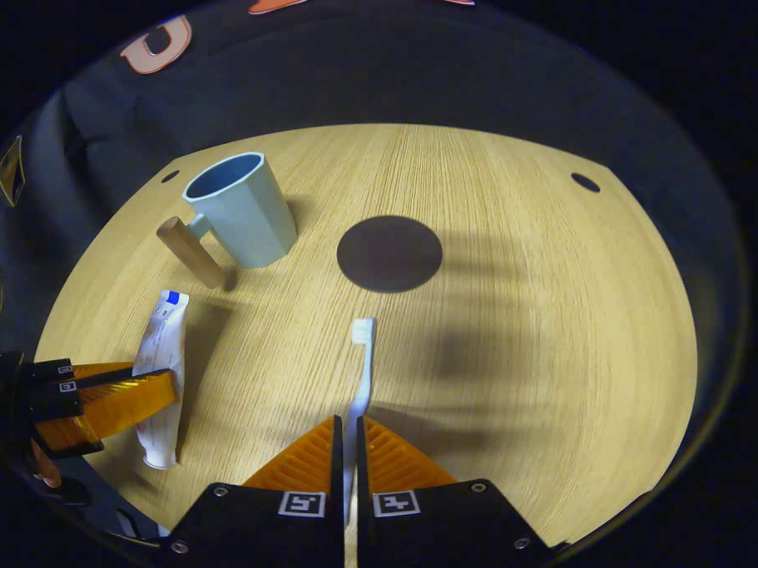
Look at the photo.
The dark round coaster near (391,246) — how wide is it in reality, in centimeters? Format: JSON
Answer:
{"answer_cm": 8.6}
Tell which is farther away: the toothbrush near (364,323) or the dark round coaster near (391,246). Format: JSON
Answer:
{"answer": "dark round coaster"}
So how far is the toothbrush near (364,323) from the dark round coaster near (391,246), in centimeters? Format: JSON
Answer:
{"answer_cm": 7.9}
